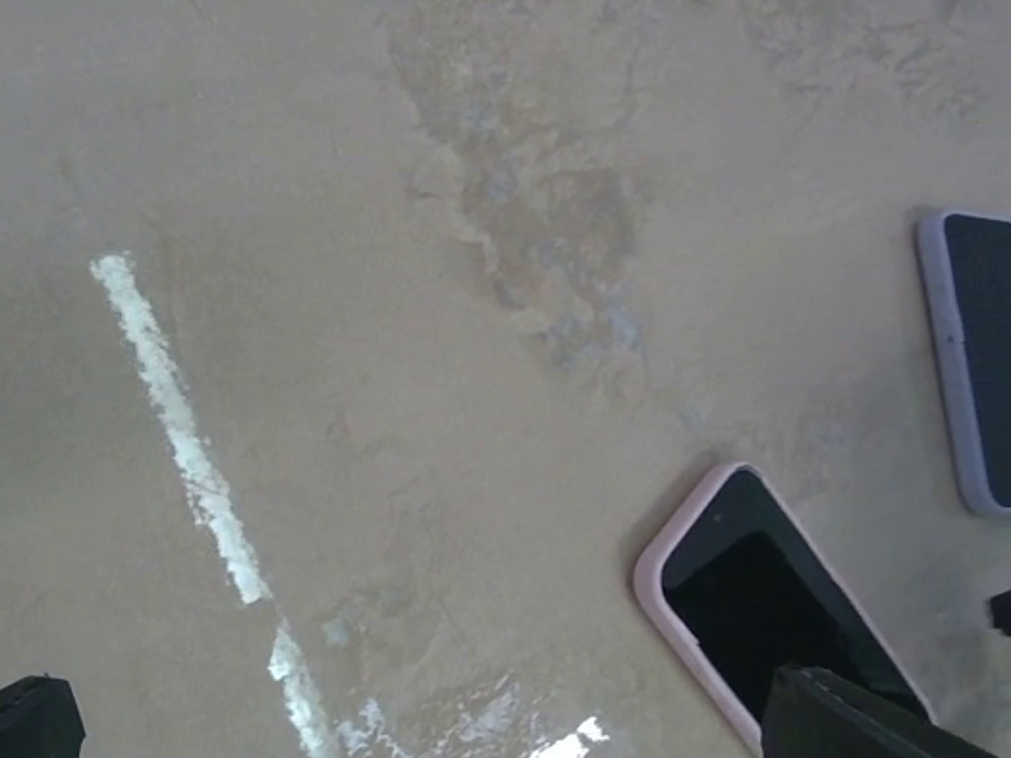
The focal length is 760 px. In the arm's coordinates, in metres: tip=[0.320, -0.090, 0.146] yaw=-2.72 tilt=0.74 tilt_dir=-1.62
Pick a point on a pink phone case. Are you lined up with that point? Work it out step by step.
Pink phone case: pixel (649, 589)
Spot straight below the gripper: (246, 654)
Gap right in the picture ≈ 0.140 m
Gap up in the picture ≈ 0.017 m
Picture right, in the arm's axes = (cos(yaw), sin(yaw)) = (cos(-2.72), sin(-2.72)) = (-0.912, -0.409)
Picture up, in the arm's axes = (-sin(yaw), cos(yaw)) = (0.409, -0.912)
Move = gap right × picture right + gap up × picture up = 0.140 × (-0.912, -0.409) + 0.017 × (0.409, -0.912) = (-0.121, -0.073) m
New position = tip + move = (0.320, -0.090) + (-0.121, -0.073) = (0.199, -0.163) m
Distance to move = √((-0.121)² + (-0.073)²) = 0.141 m
Lined up (within 0.02 m)? 0.141 ≥ 0.02, so no
